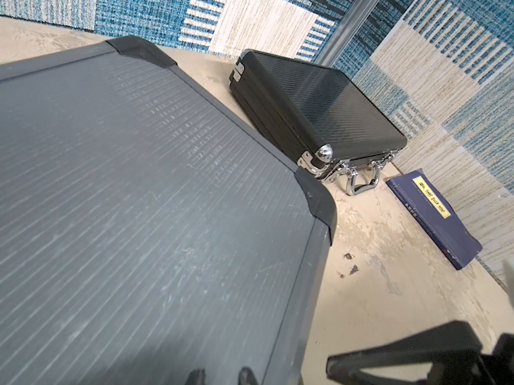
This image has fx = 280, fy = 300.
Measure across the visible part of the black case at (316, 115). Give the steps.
Actual size: about 29.1 cm
Edges: (244, 52), (379, 170)
Apparent size = sqrt((379 - 244)^2 + (170 - 52)^2) = 179 px
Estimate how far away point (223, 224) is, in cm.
18.1
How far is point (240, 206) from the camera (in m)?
0.201
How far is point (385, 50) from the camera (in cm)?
64.4
